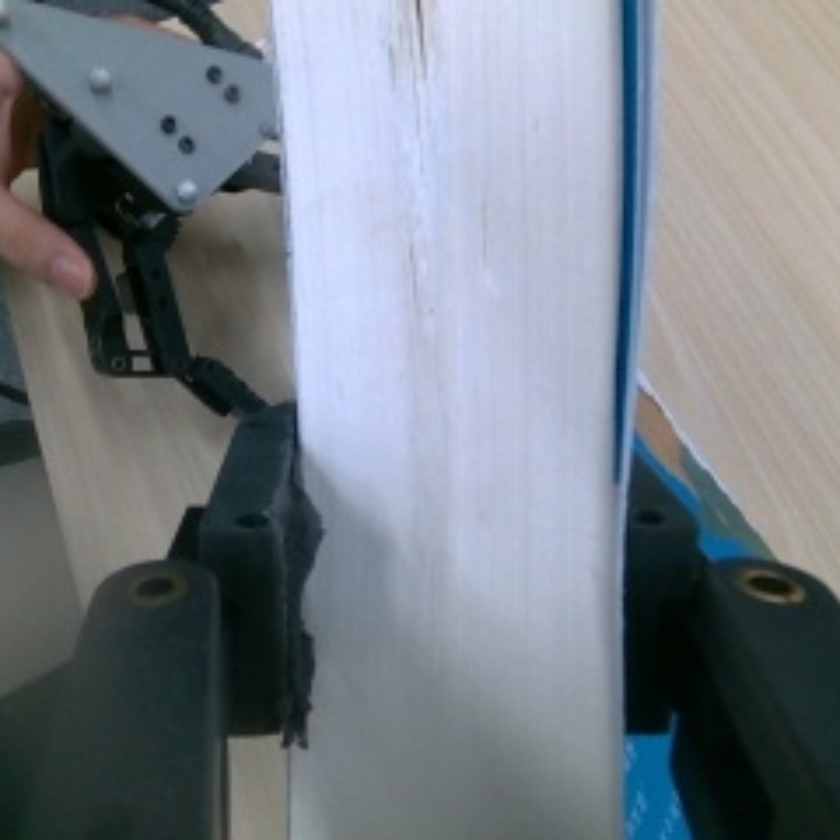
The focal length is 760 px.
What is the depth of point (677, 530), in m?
0.077
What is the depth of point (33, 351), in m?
0.342
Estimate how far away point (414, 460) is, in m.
0.082
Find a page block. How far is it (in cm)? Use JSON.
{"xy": [456, 435], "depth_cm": 8.0}
